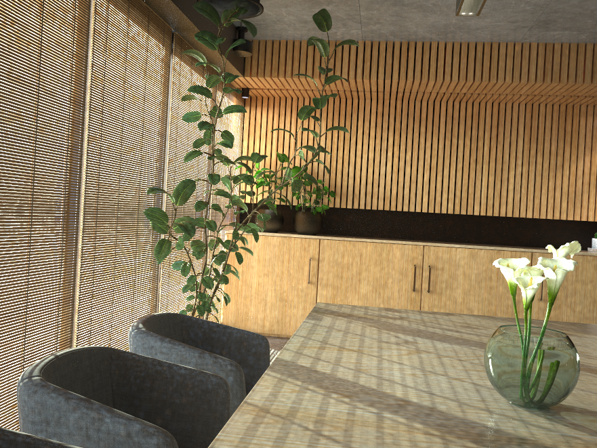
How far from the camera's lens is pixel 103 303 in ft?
13.8

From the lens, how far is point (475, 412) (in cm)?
188

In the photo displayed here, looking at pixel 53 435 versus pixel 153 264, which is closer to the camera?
pixel 53 435

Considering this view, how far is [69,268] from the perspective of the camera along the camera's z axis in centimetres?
370

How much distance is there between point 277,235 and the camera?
7365 mm

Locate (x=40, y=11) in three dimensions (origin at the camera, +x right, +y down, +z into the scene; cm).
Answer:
(-140, -115, 322)

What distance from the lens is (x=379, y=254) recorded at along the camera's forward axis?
7.22 m

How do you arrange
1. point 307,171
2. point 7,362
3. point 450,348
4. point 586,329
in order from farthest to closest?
1. point 307,171
2. point 586,329
3. point 7,362
4. point 450,348

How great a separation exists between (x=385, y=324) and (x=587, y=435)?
167cm

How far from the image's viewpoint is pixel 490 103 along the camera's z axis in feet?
25.0

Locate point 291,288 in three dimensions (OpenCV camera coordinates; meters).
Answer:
(-0.09, 0.79, 7.36)

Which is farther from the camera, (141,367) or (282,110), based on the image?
(282,110)

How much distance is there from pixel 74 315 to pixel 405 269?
429 centimetres

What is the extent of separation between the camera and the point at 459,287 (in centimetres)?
710

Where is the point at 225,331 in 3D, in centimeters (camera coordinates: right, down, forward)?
(-41, 60, 335)

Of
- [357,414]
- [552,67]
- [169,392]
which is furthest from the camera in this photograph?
[552,67]

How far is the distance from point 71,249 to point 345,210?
15.9 ft

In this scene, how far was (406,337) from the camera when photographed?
9.89 feet

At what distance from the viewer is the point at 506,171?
7.60 m

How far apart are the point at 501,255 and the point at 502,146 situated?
1.47 meters

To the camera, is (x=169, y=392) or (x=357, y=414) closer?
(x=357, y=414)

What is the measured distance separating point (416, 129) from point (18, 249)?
5.65 m

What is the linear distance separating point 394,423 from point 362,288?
554 cm
